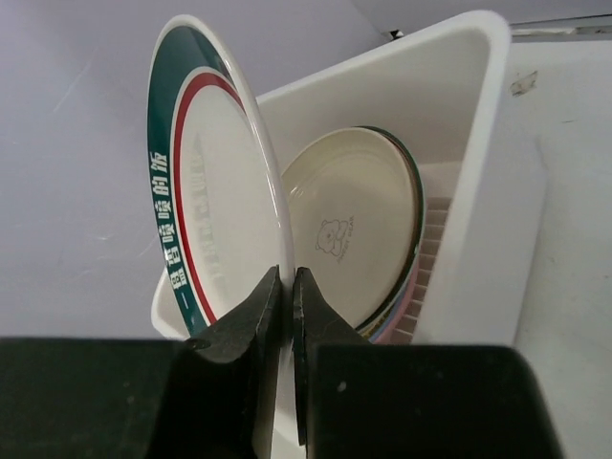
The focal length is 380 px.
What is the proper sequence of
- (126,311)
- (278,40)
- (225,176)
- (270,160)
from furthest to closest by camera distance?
1. (126,311)
2. (278,40)
3. (225,176)
4. (270,160)

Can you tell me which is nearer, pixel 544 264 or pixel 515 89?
pixel 544 264

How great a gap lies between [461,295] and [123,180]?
479mm

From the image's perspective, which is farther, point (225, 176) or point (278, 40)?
point (278, 40)

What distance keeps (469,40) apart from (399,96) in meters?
0.089

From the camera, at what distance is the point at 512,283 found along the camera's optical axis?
258 mm

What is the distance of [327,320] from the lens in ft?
0.298

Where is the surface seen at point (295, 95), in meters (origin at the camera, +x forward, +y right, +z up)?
(0.377, -0.011, 0.141)

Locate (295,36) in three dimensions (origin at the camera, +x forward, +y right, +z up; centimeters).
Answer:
(55.4, -1.5, 29.5)

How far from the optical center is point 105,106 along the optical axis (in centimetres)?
47.4

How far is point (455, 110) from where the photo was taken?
1.011ft

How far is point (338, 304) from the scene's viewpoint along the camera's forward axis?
30.7cm

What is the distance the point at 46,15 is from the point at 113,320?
1.385ft

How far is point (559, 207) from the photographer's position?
0.308m

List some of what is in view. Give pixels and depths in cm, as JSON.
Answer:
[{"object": "cream plate", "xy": [351, 229], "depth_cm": 32.0}, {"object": "bin", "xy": [482, 143], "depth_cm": 18.9}]

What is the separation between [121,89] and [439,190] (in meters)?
0.408

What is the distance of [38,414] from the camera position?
0.030 m

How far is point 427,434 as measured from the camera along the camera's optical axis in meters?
0.029
